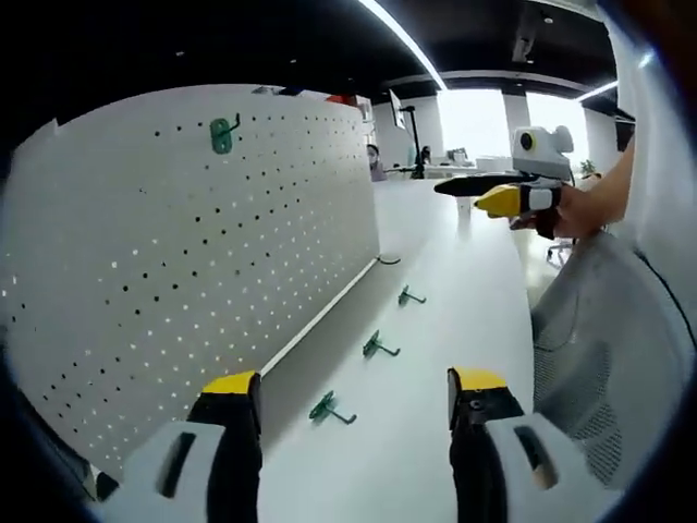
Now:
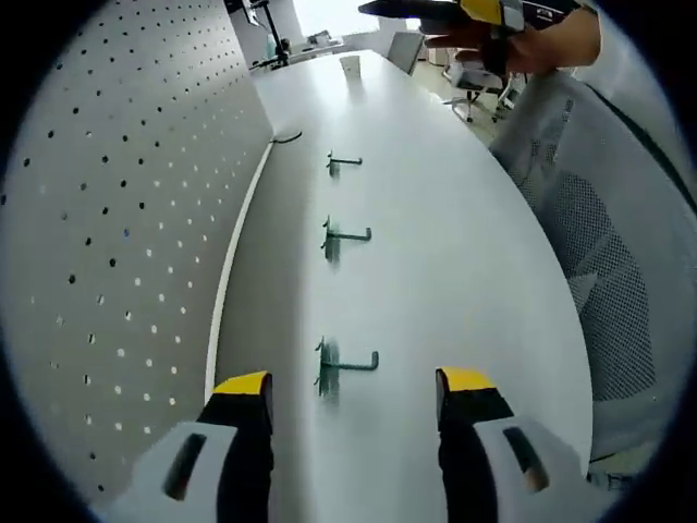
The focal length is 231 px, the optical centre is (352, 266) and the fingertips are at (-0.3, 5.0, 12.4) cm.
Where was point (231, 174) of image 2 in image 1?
[321, 269]
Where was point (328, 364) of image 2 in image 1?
[326, 408]
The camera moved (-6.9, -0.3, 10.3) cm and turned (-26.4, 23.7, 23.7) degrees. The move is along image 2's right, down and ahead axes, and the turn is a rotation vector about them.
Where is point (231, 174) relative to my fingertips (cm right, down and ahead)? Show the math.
Same point in image 1: (321, 269)
Lens distortion: too large to triangulate
Estimated depth ~ 24.4 cm
Right of the camera ~ -15.1 cm
Down from the camera ~ -11.5 cm
Offset = (right, down, depth) - fingertips = (-15.1, -11.5, 24.4) - (-0.3, 5.0, 12.4) = (-14.8, -16.5, 12.0) cm
Is that point where the fingertips would close? no
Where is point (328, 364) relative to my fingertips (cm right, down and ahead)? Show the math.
Same point in image 1: (326, 408)
Lens distortion: too large to triangulate
Estimated depth ~ 16.4 cm
Right of the camera ~ -1.8 cm
Down from the camera ~ 7.5 cm
Offset = (right, down, depth) - fingertips = (-1.8, 7.5, 16.4) - (-0.3, 5.0, 12.4) = (-1.5, 2.5, 4.0) cm
Is that point where the fingertips would close? no
